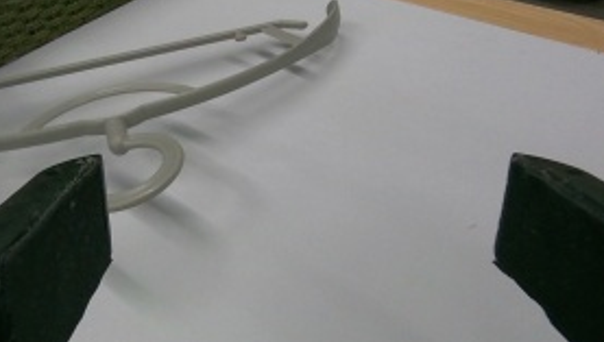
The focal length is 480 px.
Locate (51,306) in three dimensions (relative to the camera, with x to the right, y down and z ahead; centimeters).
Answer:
(-4.0, 2.2, 7.3)

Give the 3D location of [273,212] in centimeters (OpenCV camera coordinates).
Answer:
(-1.7, 2.4, 28.2)

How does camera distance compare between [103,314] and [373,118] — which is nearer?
[103,314]

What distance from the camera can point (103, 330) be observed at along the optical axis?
0.23 meters

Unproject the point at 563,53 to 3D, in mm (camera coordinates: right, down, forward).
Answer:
(206, -94, 389)

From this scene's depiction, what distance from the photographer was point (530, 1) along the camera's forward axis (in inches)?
65.13

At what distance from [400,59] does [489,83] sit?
7.0cm

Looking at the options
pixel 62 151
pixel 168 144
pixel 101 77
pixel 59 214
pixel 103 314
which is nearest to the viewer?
pixel 59 214

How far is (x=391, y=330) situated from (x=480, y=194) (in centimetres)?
10.4

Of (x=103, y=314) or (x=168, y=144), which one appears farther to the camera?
(x=168, y=144)

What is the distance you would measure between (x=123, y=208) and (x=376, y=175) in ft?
0.51

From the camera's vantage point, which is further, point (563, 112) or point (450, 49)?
point (450, 49)

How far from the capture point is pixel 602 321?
78mm

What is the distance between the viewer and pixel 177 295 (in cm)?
24.5

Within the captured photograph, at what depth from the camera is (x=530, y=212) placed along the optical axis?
0.09m

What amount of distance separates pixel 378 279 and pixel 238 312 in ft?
0.24

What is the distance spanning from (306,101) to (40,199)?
0.29m

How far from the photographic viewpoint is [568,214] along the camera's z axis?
82 millimetres

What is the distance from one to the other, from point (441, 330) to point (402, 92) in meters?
0.18

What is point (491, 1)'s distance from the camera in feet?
1.60

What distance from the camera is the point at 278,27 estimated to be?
42.0cm

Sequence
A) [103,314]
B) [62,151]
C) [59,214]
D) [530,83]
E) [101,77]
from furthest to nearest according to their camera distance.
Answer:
[101,77]
[530,83]
[62,151]
[103,314]
[59,214]

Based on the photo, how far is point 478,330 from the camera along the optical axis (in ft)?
0.76
